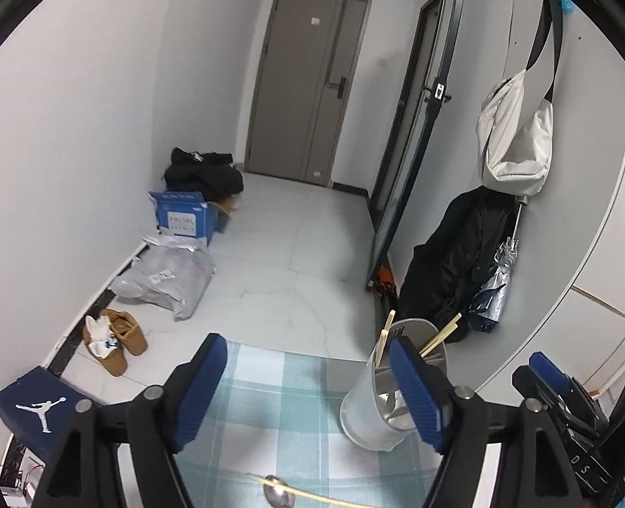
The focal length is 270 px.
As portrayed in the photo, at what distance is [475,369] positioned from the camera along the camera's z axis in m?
0.535

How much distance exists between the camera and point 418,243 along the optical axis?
107.8cm

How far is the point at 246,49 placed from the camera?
1.689 meters

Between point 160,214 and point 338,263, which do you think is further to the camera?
point 338,263

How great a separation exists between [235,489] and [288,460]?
8.2 cm

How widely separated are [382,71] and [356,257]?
5.533ft

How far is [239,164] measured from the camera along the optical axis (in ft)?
7.919

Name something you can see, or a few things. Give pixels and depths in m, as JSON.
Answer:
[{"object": "metal spoon", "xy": [281, 500], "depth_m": 0.217}, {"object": "black coat", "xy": [457, 253], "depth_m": 0.523}, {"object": "blue box", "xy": [183, 216], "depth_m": 1.190}, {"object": "loose chopstick", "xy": [319, 497], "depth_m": 0.222}, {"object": "tiled floor", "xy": [289, 246], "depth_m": 1.492}, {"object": "blue-checked tablecloth", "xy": [271, 408], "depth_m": 0.328}]

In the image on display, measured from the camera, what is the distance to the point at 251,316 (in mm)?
1001

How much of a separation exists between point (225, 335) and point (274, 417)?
641 millimetres

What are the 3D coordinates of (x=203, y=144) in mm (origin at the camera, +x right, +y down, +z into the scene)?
(-718, -743, 1562)

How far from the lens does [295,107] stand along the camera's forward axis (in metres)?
2.124

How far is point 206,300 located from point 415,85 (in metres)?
1.998

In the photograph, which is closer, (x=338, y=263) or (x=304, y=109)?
(x=338, y=263)

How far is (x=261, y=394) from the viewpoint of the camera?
1.127 feet

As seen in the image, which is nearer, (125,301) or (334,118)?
(125,301)

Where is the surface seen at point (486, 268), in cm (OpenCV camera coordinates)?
(39.3, 2.6, 50.6)

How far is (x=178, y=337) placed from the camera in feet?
2.723
